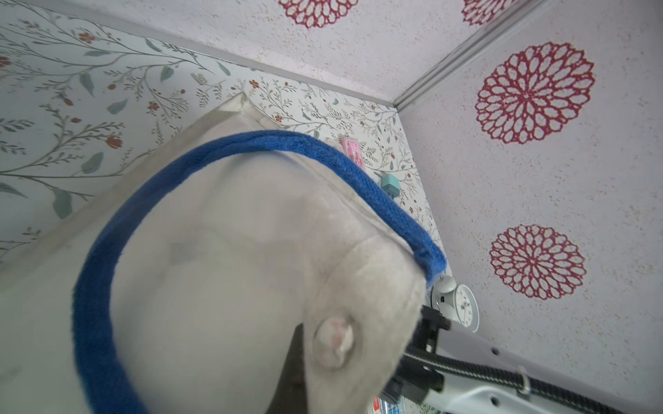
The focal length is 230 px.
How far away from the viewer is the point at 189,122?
345mm

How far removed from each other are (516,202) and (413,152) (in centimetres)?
30.6

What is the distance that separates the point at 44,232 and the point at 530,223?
2.854ft

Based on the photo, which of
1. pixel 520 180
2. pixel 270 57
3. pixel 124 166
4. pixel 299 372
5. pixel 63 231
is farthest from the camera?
pixel 520 180

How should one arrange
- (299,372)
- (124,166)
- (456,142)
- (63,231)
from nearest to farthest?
(299,372), (63,231), (124,166), (456,142)

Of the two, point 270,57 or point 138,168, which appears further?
point 270,57

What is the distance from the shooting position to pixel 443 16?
0.519 metres

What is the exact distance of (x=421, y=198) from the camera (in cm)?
64.5

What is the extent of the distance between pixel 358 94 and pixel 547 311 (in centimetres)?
68.9

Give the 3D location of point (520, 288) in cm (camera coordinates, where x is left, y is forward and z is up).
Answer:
(-52.4, 59.0, -20.1)

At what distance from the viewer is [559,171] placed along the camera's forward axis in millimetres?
522

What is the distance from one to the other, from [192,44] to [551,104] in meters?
0.755

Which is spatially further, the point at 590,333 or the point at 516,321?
the point at 516,321

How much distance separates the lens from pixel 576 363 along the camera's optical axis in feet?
1.711

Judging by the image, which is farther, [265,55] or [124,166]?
[265,55]

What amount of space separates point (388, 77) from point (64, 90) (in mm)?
670

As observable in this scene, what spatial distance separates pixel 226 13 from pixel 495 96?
2.151ft

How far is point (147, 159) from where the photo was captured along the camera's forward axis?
0.977ft

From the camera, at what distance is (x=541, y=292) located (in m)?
0.559

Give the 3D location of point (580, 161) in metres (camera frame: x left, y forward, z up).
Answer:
(-0.572, 0.497, 0.087)

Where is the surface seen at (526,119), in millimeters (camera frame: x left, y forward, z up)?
(-511, 558, 195)

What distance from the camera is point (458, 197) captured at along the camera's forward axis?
2.272 feet

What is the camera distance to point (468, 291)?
57.6 cm
